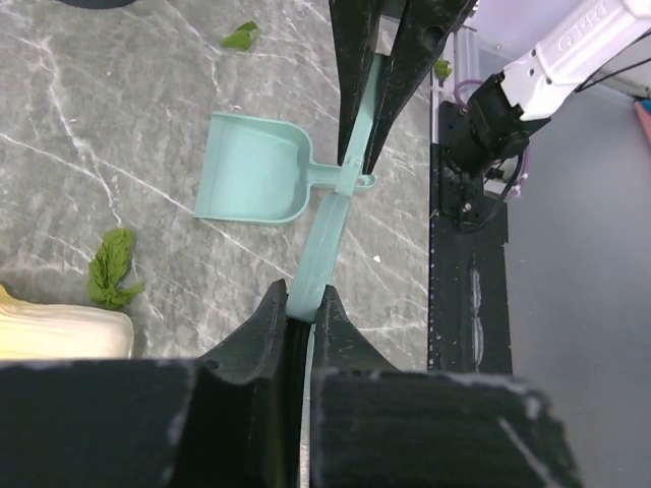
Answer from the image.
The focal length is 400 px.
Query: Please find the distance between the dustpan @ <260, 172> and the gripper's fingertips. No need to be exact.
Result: 362 mm
